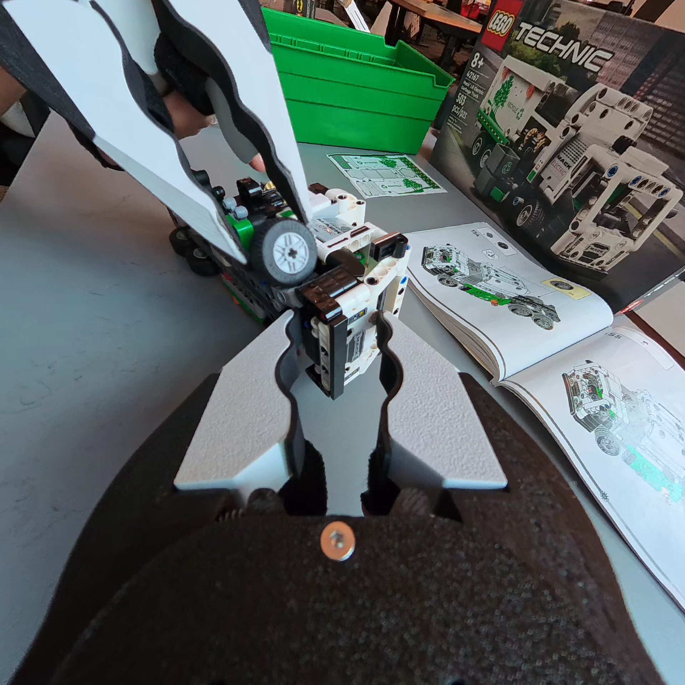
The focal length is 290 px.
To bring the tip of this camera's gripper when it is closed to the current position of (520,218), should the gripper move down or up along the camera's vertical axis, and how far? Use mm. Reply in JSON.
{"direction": "up", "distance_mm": 142}

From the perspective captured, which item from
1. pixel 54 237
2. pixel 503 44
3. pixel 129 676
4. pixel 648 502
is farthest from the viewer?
pixel 503 44

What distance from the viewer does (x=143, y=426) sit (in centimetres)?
16.3

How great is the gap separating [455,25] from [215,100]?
323.7 cm

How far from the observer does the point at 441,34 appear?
467.3 cm

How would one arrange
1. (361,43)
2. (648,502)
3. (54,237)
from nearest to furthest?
(648,502), (54,237), (361,43)

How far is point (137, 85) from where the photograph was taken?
111 mm

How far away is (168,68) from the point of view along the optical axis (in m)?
0.123

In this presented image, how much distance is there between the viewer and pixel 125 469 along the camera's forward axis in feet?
0.213

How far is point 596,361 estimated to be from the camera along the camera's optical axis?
0.796 feet

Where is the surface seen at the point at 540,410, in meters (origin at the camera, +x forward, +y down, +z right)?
(0.204, 0.048, 0.140)

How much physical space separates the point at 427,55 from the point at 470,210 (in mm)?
5414

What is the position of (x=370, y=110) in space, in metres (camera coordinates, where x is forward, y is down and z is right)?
(0.408, -0.329, 0.040)

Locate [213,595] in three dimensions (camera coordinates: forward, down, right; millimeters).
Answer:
(43, 38, -20)

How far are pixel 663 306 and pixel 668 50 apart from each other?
0.258 meters

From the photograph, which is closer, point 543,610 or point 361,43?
point 543,610

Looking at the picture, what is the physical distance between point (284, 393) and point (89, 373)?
0.535ft

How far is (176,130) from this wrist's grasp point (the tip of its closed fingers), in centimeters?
13.6

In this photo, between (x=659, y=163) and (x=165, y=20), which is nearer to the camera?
(x=165, y=20)

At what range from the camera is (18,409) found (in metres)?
0.156

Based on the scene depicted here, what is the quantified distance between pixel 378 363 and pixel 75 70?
7.96 inches

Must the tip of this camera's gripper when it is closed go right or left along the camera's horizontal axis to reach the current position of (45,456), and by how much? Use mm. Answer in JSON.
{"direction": "left", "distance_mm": 150}

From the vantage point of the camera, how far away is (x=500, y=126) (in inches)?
14.24

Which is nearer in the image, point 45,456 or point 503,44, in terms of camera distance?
point 45,456

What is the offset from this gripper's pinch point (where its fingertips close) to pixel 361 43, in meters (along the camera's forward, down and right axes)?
(0.341, -0.498, 0.033)

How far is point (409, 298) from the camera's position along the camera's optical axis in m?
0.272

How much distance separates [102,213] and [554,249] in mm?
470
